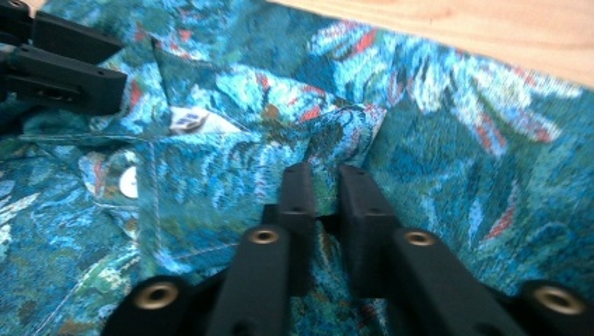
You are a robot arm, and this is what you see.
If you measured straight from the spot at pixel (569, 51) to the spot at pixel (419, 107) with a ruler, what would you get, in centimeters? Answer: roughly 8.9 centimeters
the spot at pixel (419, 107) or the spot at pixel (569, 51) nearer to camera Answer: the spot at pixel (419, 107)
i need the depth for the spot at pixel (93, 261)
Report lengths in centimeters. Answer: roughly 11.8 centimeters
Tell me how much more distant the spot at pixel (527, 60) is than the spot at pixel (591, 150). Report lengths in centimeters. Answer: roughly 5.5 centimeters
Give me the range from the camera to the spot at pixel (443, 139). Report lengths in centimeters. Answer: roughly 10.9 centimeters
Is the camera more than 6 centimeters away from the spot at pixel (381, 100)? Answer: yes
